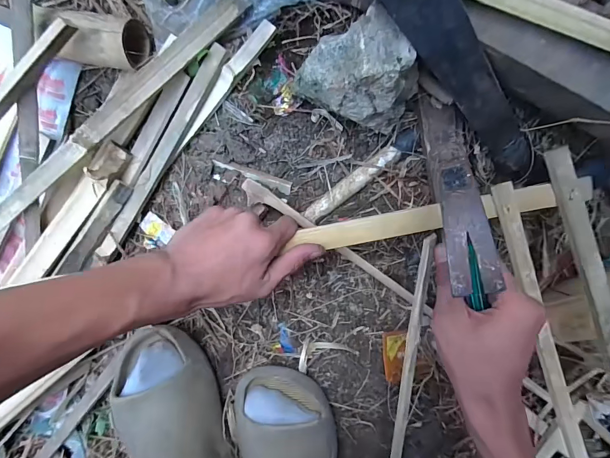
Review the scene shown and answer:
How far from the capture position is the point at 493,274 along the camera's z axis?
196 mm

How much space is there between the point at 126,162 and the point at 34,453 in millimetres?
416

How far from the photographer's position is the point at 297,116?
0.37 meters

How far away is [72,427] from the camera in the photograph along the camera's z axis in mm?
442

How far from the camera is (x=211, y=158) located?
1.229 feet

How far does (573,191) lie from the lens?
0.32 meters

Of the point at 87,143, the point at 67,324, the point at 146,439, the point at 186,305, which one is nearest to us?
the point at 67,324

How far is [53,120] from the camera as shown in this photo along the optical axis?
370 millimetres

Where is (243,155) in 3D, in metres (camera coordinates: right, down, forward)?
(-0.065, -0.078, 0.368)

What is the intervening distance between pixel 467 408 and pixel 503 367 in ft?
0.15

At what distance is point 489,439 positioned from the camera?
254 mm

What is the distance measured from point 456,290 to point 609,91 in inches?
8.55

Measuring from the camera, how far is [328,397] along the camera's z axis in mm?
421

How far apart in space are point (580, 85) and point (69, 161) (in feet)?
1.50

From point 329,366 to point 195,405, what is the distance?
6.19 inches

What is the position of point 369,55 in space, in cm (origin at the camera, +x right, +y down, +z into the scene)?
(5.0, -13.4, 26.4)

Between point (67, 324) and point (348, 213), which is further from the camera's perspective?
point (348, 213)

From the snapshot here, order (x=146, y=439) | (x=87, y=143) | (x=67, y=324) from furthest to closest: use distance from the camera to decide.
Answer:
(x=146, y=439) > (x=87, y=143) > (x=67, y=324)

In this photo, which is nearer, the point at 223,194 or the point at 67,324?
the point at 67,324

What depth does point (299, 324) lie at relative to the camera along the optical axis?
408 mm

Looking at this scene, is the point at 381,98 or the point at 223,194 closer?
the point at 381,98

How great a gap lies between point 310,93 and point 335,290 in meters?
0.22

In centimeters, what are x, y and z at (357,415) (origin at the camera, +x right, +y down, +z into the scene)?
(6.5, 22.9, 42.3)
